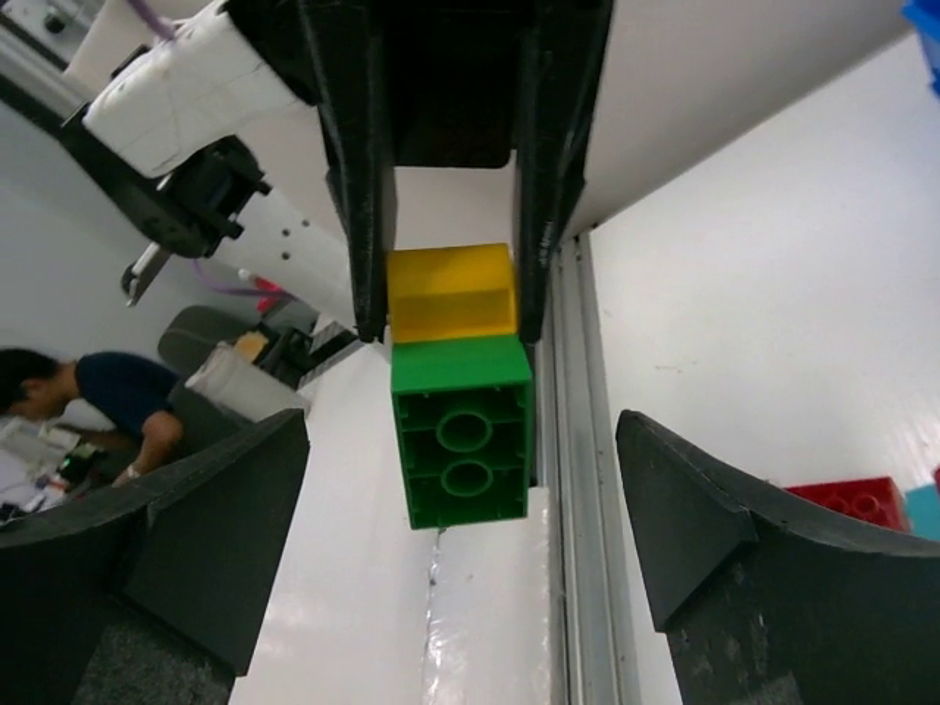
Could the fingertips reach the yellow brick at (448, 293) by traveling at most 6 cm in a straight line? True or false? Answer: True
what's the camera-frame offset from the green brick at (461, 392) to the yellow brick at (448, 293) (left/right, up/down, forward/back)? I need it in centimetres. Answer: Left 0.3 cm, then up 2.4 cm, then forward 0.2 cm
